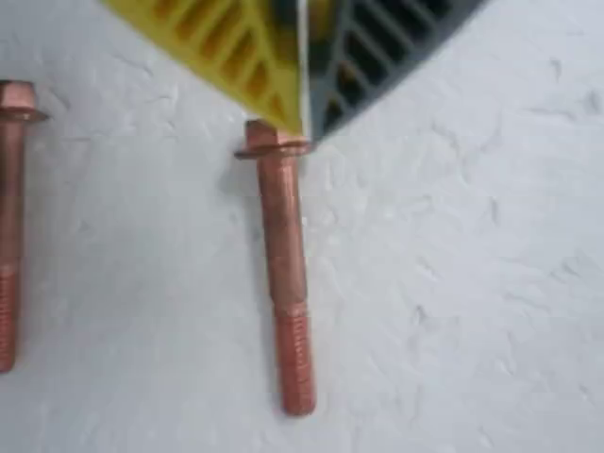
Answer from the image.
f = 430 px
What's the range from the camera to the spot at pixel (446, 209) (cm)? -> Roughly 22.5 cm
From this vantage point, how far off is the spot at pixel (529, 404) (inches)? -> Roughly 8.2 in
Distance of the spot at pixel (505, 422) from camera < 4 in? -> No
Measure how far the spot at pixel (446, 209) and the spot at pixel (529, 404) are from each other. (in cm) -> Roughly 10.2 cm
